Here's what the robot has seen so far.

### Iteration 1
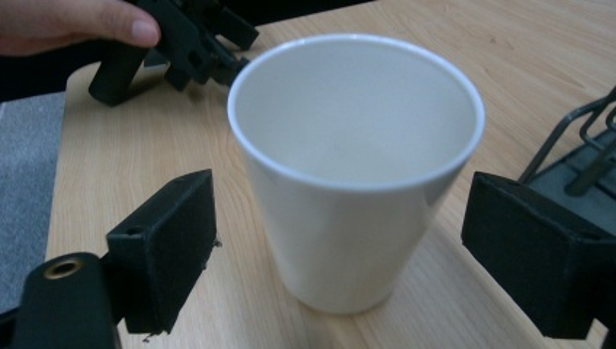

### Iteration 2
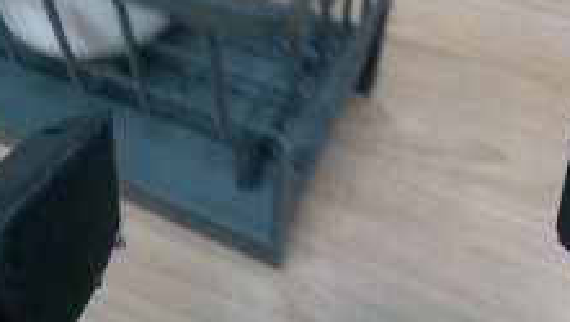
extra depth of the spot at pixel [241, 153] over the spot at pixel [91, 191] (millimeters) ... 99
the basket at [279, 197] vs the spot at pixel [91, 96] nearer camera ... basket at [279, 197]
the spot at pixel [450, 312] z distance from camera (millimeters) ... 185
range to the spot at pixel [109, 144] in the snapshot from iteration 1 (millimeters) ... 232
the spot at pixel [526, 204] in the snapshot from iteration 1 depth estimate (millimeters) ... 72
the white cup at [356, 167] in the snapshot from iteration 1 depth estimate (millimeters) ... 144
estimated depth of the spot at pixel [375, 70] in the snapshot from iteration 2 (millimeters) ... 237
